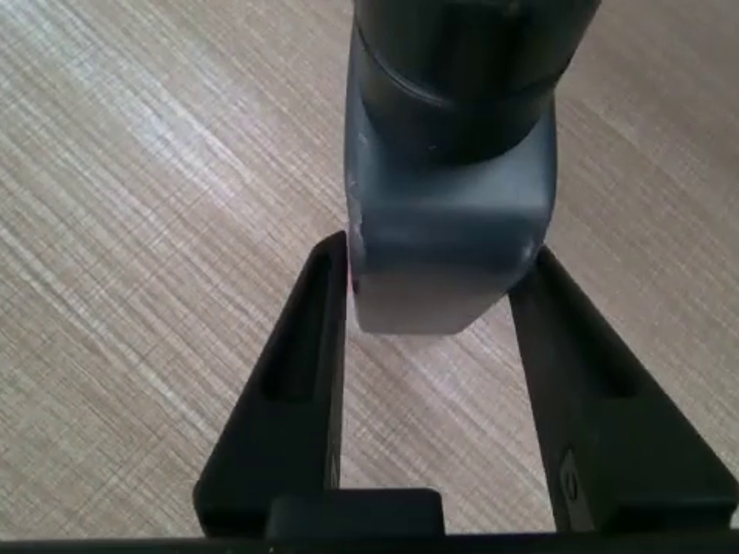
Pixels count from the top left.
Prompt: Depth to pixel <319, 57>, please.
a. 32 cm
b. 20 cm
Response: b.

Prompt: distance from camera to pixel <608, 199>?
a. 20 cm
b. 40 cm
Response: a.

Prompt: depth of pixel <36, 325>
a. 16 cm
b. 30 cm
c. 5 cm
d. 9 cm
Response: a.

